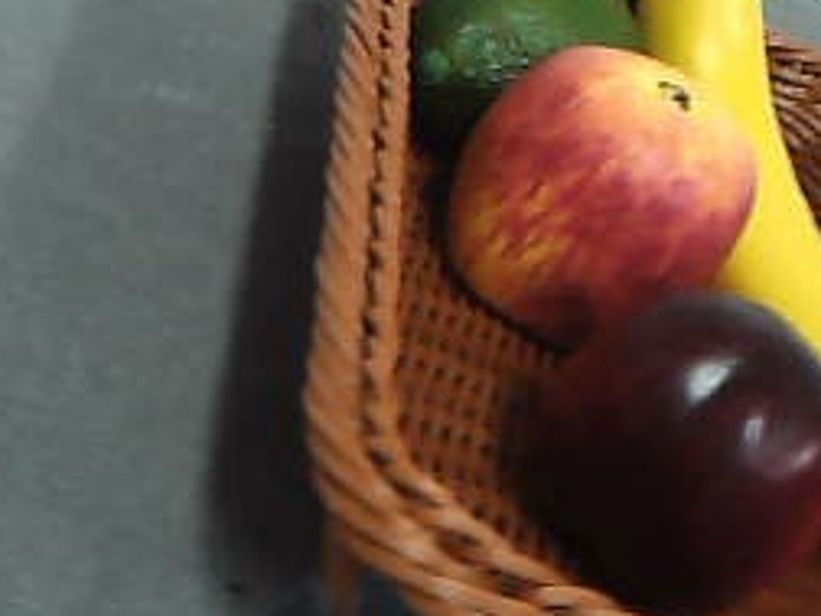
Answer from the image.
<question>Judging by depth from the camera, is the green fruit at column 509, row 34 closer or farther than the wicker basket at column 405, row 464?</question>
<answer>Farther</answer>
<question>Imagine someone sliding the red-orange fruit at column 594, row 187 over to the wicker basket at column 405, row 464. Right or left, in the image?</question>
<answer>Left</answer>
<question>Is the plum at column 702, row 444 narrow enough to fit between fingers with a 0.1 meters opening?</question>
<answer>Yes</answer>
<question>Moving the plum at column 702, row 444 toward the green fruit at column 509, row 34: up or down, as seen in the picture?</question>
<answer>Up</answer>
<question>If the camera stays put, does the plum at column 702, row 444 need to go right or left to end up horizontally centred?</question>
<answer>Left</answer>
<question>To be at the red-orange fruit at column 594, row 187, must the wicker basket at column 405, row 464 go farther from the camera or closer to it?</question>
<answer>Farther</answer>
